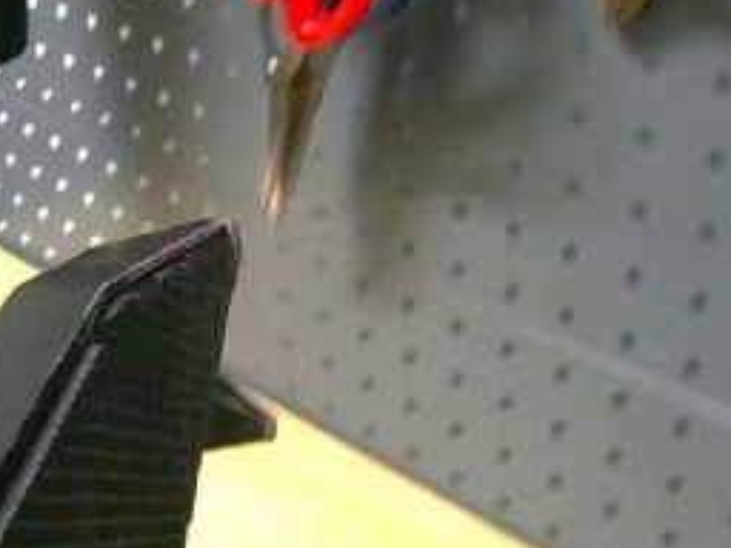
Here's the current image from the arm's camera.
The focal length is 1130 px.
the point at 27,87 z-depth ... 23.2 inches.
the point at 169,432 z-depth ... 3.5 inches.
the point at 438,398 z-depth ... 18.6 inches.
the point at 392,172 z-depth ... 16.9 inches.
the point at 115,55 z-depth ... 20.4 inches.
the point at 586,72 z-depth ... 13.4 inches.
